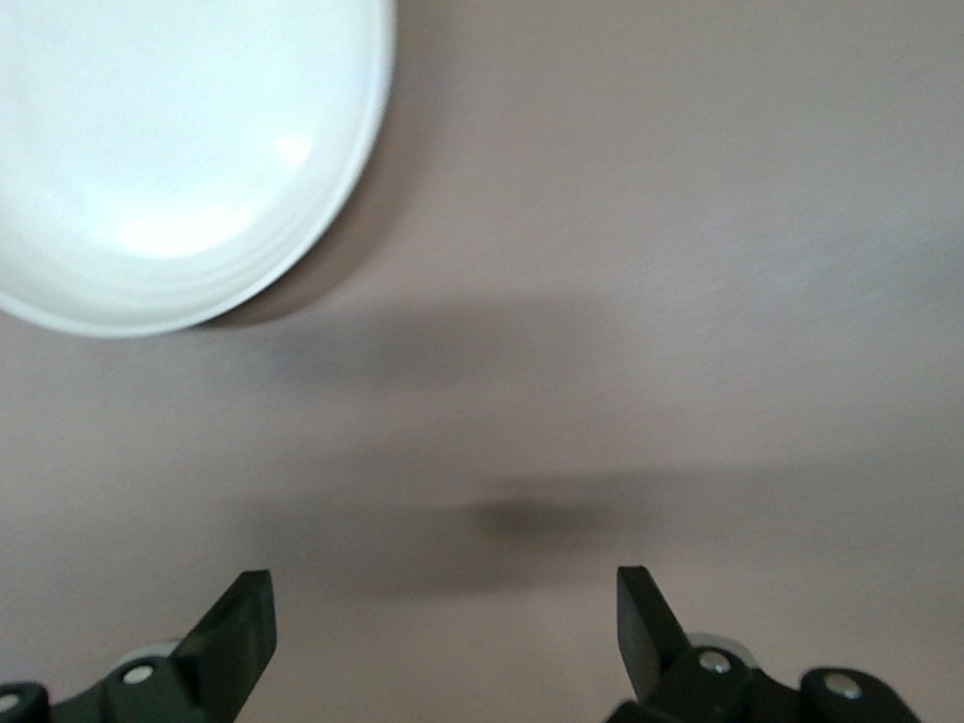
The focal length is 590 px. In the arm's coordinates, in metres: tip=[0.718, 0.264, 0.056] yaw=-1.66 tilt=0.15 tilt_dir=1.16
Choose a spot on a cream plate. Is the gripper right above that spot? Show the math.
Cream plate: pixel (183, 152)
Where the gripper would land: (477, 509)
Offset right in the picture ≈ -0.110 m
Offset up in the picture ≈ 0.136 m
Picture right, in the arm's axes = (cos(yaw), sin(yaw)) = (cos(-1.66), sin(-1.66)) = (-0.089, -0.996)
Picture up, in the arm's axes = (-sin(yaw), cos(yaw)) = (0.996, -0.089)
Move = offset right * picture right + offset up * picture up = -0.110 * (-0.089, -0.996) + 0.136 * (0.996, -0.089) = (0.145, 0.097) m
New position = tip + move = (0.718, 0.264) + (0.145, 0.097) = (0.863, 0.361) m
Distance to move = sqrt(0.145^2 + 0.097^2) = 0.174 m
Lined up (within 0.02 m)? 0.174 >= 0.02, so no
